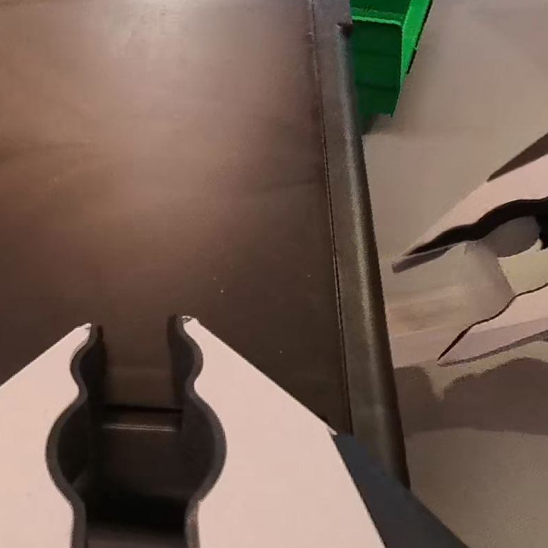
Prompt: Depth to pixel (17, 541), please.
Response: Approximately 0.063 metres.

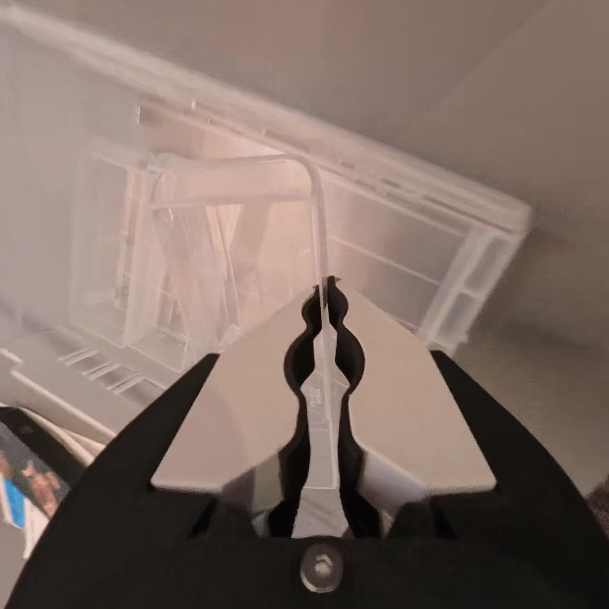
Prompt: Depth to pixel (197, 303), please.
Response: Approximately 0.237 metres.

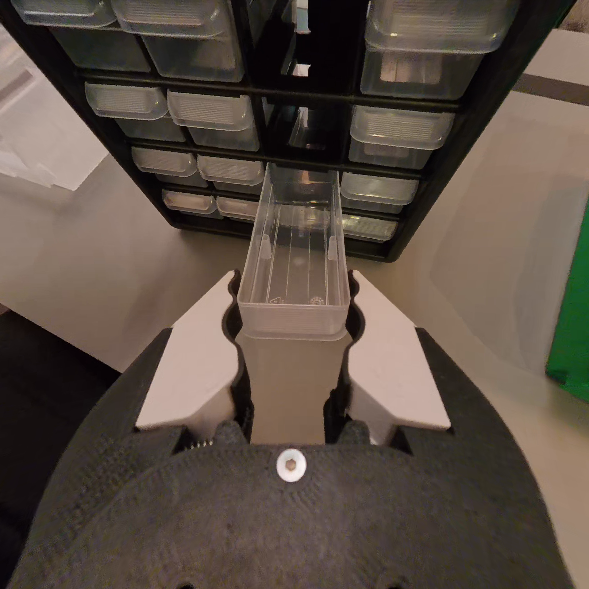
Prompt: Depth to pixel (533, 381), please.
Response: Approximately 0.223 metres.

